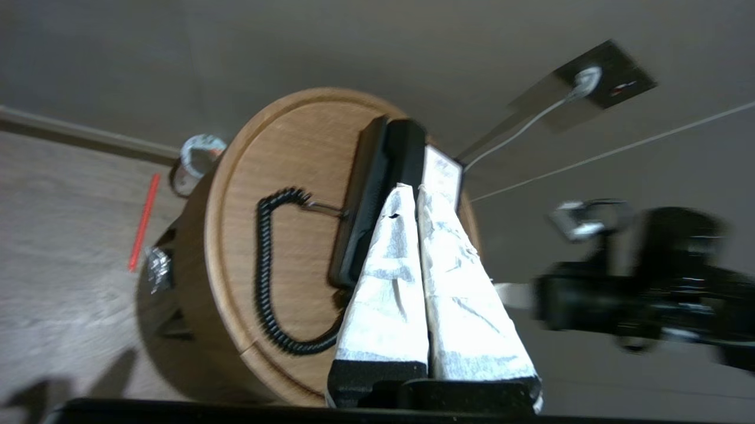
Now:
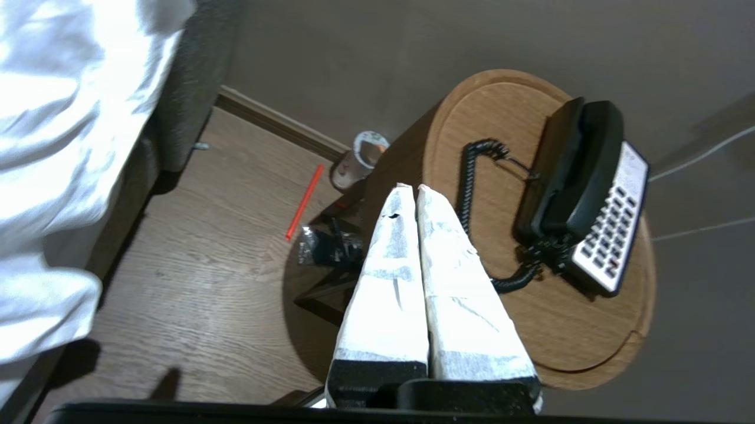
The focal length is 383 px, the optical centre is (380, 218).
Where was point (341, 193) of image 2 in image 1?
[188, 201]
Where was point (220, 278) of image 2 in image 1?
[53, 337]
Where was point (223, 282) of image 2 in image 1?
[57, 340]
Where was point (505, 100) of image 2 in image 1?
[307, 127]
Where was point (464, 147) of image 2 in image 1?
[257, 205]
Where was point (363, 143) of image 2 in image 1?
[193, 152]
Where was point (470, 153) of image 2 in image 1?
[263, 213]
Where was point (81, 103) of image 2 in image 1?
out of view
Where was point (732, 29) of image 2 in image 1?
[513, 27]
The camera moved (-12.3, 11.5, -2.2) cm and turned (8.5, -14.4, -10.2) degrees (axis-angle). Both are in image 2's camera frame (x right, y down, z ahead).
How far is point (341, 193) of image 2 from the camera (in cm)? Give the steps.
Same point in image 1: (188, 201)
Lens distortion: small
Corrected for the turn = (188, 201) rotated by (-8.5, 14.4, 10.2) degrees = (297, 234)
Shift in x = 297 - 341 = -44 px
Pixels from centre = 297 - 380 = -83 px
Depth = (focal length · move right - pixels from centre · move ahead) / shift = (383 · (-12.3) - (-83) · (-2.2)) / (-44) = (-4710.9 - 182.6) / (-44) = -4893.5 / (-44) = 111.2 cm
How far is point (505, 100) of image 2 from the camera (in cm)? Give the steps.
Same point in image 1: (307, 127)
Lens distortion: small
Corrected for the turn = (307, 127) rotated by (-8.5, 14.4, 10.2) degrees = (416, 183)
Shift in x = 416 - 505 = -89 px
Pixels from centre = 416 - 380 = 36 px
Depth = (focal length · move right - pixels from centre · move ahead) / shift = (383 · (-12.3) - 36 · (-2.2)) / (-89) = (-4710.9 - (-79.2)) / (-89) = -4631.7 / (-89) = 52.0 cm
